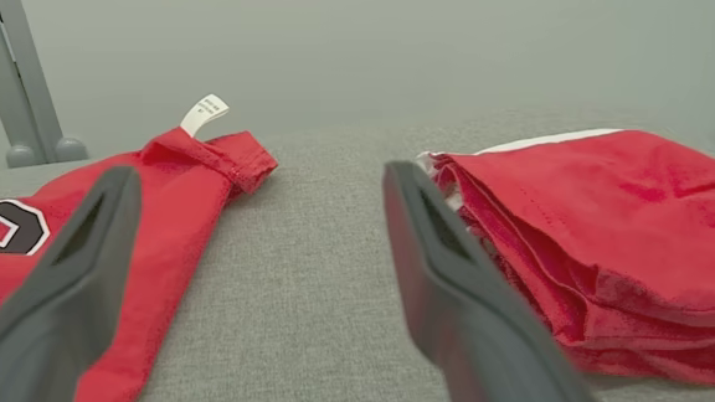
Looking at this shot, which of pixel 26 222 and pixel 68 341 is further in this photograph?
pixel 26 222

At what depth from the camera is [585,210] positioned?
286 millimetres

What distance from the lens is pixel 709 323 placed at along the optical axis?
0.25 m

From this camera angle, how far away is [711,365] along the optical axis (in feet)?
0.88

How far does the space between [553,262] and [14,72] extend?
70.2cm

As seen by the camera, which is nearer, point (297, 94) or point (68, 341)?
point (68, 341)

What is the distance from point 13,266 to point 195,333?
91 millimetres

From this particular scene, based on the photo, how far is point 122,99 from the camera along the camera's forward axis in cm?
75.6

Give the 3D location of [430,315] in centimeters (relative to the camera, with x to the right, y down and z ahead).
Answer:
(0.9, 1.6, 8.9)

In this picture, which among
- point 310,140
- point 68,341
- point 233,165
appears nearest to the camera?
point 68,341

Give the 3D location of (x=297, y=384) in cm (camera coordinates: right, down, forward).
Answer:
(-2.6, 7.6, 26.5)

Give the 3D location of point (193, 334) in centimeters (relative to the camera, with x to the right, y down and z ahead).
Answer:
(-7.7, 6.3, 28.6)

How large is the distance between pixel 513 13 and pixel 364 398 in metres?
0.66

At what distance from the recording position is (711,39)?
0.89 metres

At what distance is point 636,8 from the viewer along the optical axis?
84.2 centimetres

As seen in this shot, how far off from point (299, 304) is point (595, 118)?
0.30 m

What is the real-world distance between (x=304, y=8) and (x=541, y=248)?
556 mm

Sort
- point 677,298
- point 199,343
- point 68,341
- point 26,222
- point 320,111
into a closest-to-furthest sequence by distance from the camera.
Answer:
1. point 68,341
2. point 677,298
3. point 199,343
4. point 26,222
5. point 320,111

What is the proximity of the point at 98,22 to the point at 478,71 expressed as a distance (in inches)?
19.57

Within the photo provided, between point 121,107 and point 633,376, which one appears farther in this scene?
point 121,107

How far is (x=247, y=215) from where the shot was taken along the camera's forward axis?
368 mm

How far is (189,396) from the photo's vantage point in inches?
10.15

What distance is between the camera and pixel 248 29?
2.422 feet
